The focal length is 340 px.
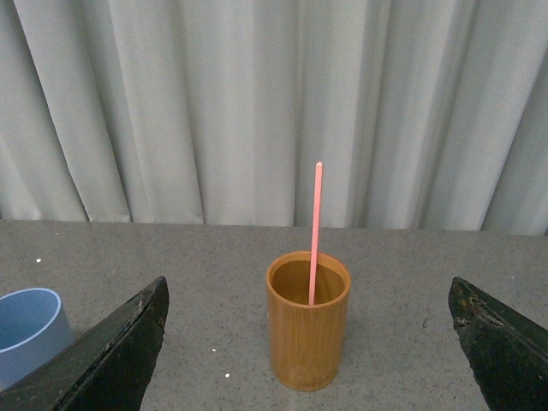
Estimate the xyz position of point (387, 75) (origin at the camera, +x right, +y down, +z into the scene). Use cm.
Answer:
(18.5, -21.9, 55.4)

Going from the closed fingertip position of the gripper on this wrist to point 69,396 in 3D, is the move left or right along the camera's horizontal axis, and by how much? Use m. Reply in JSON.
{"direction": "left", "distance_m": 0.044}

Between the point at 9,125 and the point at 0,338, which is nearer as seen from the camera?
the point at 0,338

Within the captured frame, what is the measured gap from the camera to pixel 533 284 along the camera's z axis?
508 millimetres

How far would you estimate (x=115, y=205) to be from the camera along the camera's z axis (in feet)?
2.078

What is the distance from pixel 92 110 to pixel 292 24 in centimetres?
33.6

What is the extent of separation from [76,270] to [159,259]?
0.128m

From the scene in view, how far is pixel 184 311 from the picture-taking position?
1.516 ft

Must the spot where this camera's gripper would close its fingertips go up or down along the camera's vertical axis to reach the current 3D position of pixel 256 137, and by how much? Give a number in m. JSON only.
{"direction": "up", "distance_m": 0.139}

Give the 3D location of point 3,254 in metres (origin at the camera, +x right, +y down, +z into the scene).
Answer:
(-0.456, 0.076, 0.569)

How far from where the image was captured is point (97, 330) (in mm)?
75

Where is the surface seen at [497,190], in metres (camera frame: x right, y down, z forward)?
(0.421, -0.037, 0.636)

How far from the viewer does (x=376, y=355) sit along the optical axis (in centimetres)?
40.2

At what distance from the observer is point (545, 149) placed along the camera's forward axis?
1.878 feet

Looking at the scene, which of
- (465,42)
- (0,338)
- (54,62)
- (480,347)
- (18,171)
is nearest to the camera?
(480,347)

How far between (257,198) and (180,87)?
8.72 inches

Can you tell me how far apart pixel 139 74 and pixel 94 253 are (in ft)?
0.992

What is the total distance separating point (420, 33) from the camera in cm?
50.1

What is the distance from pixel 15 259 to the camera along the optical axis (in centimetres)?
55.8

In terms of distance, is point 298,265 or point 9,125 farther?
point 9,125

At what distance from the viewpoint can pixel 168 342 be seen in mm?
418

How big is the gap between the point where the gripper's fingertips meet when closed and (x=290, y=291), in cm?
28.8

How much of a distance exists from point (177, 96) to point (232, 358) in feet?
1.264

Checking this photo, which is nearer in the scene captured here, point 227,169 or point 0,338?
point 0,338

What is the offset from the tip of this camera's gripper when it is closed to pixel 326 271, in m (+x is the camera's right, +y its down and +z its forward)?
(0.048, 0.043, 0.264)

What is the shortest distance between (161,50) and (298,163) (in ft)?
0.931

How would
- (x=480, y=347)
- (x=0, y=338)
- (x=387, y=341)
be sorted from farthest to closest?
1. (x=387, y=341)
2. (x=0, y=338)
3. (x=480, y=347)
